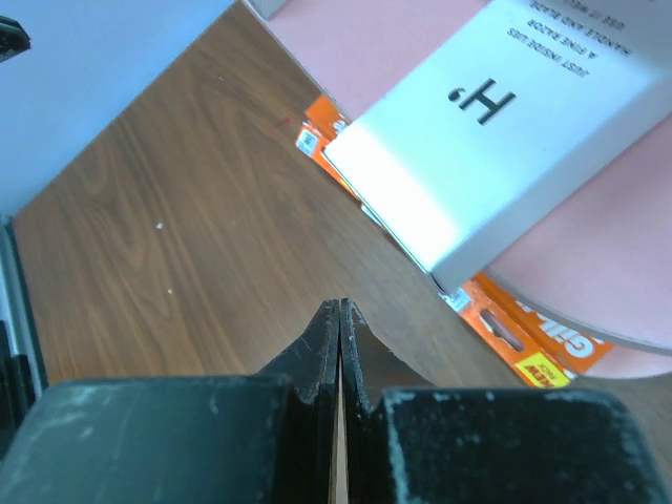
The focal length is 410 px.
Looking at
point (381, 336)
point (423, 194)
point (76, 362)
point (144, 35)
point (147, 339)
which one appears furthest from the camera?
point (144, 35)

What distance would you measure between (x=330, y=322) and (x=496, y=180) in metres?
0.059

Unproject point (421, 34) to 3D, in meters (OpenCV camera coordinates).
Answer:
(0.033, -0.096, 0.176)

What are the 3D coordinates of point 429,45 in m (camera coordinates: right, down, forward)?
(0.036, -0.090, 0.172)

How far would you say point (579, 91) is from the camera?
10.8cm

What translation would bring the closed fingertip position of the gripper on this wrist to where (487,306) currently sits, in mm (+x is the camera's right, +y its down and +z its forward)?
(98, 14, 129)

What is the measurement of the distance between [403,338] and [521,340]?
9.9 cm

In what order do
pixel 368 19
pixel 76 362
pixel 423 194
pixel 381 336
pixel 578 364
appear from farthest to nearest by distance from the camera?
pixel 76 362
pixel 381 336
pixel 578 364
pixel 368 19
pixel 423 194

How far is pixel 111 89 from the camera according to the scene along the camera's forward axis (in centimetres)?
58.7

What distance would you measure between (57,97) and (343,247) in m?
0.480

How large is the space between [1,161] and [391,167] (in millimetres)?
688

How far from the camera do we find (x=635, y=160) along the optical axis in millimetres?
126

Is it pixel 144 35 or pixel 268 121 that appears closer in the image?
pixel 268 121

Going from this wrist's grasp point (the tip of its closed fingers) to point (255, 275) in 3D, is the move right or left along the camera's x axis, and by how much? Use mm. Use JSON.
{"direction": "left", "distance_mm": 87}

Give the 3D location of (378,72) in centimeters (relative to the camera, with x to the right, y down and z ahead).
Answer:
(1.5, -8.1, 17.9)

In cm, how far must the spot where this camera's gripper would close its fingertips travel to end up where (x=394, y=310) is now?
20.5

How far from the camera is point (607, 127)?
4.13 inches

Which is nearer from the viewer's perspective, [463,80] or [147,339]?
[463,80]

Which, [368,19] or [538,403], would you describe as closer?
[538,403]

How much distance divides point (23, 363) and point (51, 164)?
30.1cm

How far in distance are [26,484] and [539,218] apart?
0.126 metres

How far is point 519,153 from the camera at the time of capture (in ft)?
0.359

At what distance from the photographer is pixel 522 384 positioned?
34 mm

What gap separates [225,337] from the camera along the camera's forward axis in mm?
406

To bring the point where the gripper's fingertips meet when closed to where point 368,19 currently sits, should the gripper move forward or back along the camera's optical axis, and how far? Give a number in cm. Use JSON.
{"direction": "forward", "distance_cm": 4.1}

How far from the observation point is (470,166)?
11.4cm

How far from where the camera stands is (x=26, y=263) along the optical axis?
0.572m
